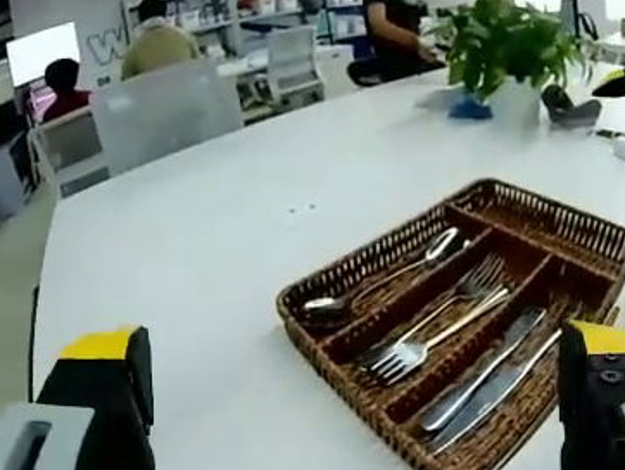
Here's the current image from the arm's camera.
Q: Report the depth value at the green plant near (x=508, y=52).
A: about 626 mm
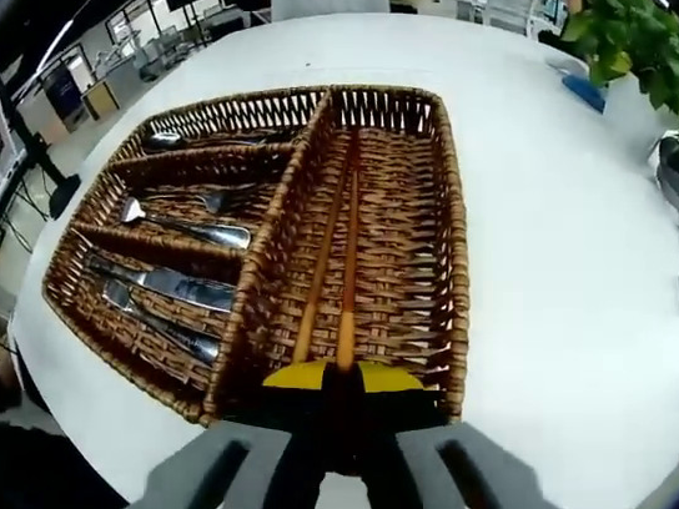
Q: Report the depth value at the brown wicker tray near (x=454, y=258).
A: about 108 mm
